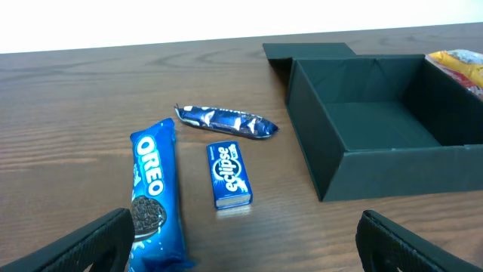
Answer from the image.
Query: Ranked by vertical place in the image, with rank 1 nearest the top edge, which of the blue wrapped bar or the Eclipse pack at x=230, y=174 has the higher-numbered rank?
Result: The Eclipse pack
Query: Would the Oreo pack at x=155, y=192 have to shift left in the image to move horizontally toward the Eclipse pack at x=230, y=174?
Result: No
Query: In image coordinates where y increases downward, which object has the smaller y value: the Eclipse pack at x=230, y=174 or the blue wrapped bar?
Result: The blue wrapped bar
Query: A crop window is centered on the Eclipse pack at x=230, y=174. To re-center it on the Oreo pack at x=155, y=192, which way should it slide, right or left?
Result: Left
